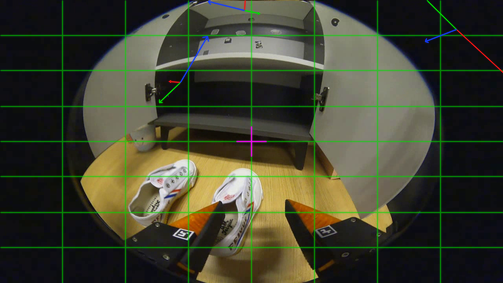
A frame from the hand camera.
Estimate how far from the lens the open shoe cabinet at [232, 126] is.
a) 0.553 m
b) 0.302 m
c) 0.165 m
b)
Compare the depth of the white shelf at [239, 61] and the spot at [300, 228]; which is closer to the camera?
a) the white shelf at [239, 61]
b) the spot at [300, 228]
b)
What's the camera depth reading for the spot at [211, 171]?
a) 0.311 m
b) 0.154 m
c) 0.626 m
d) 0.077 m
a)
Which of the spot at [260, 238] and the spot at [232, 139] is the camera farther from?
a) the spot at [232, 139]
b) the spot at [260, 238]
a)
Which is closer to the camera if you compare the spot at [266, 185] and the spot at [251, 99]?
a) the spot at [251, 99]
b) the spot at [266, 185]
b)
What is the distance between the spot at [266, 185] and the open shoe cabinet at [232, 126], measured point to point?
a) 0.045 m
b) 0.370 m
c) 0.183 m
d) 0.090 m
c)
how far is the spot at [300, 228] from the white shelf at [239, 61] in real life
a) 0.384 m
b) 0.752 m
a)
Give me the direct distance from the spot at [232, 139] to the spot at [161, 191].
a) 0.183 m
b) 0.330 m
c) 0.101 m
b)
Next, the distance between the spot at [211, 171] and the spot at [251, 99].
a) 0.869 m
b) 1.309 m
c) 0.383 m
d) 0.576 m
c)
